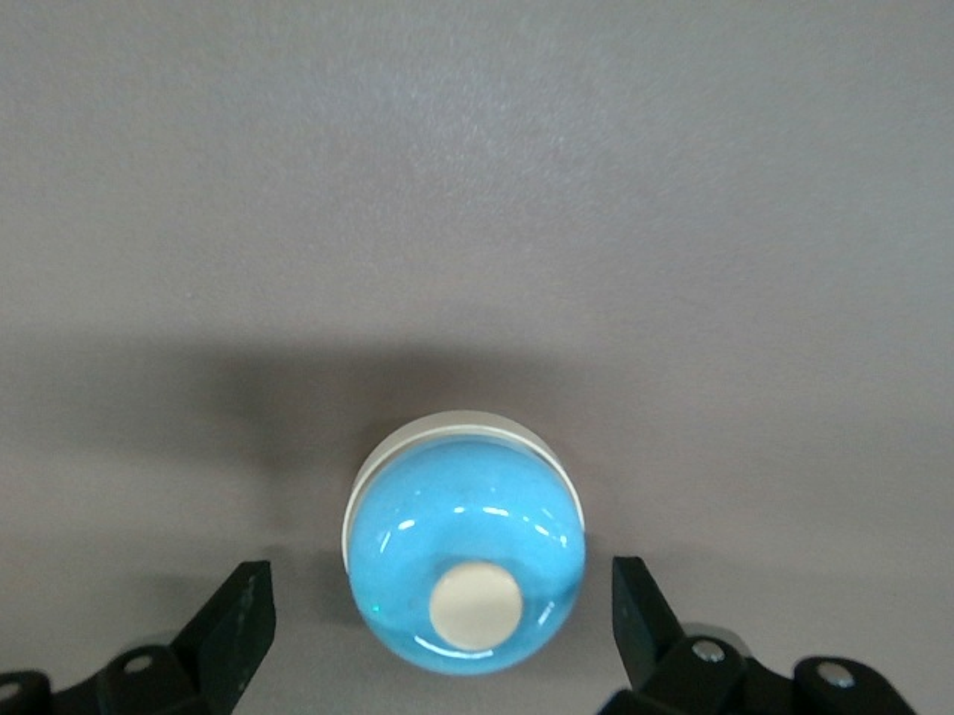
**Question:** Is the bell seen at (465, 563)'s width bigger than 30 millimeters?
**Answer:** yep

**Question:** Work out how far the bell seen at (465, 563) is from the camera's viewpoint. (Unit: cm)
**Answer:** 12 centimeters

